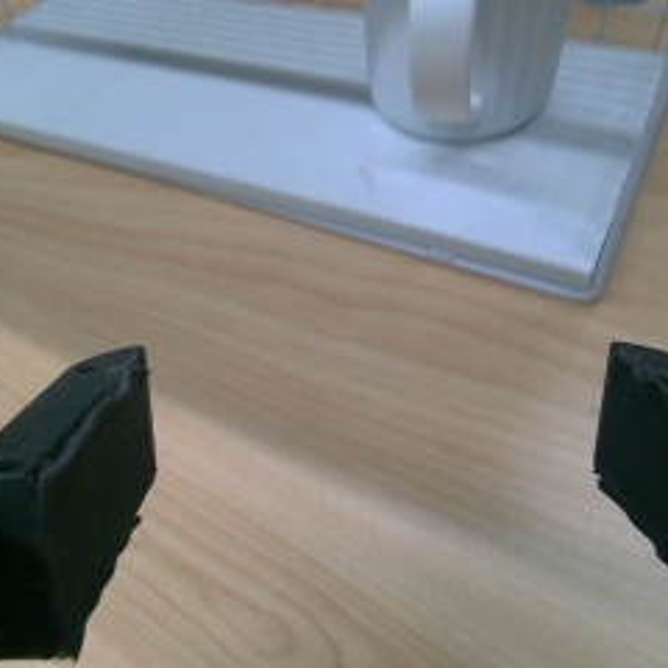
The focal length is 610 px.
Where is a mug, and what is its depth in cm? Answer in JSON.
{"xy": [463, 54], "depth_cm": 19.0}
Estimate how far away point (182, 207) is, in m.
0.278
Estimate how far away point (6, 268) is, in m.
0.265
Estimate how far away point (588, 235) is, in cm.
22.0
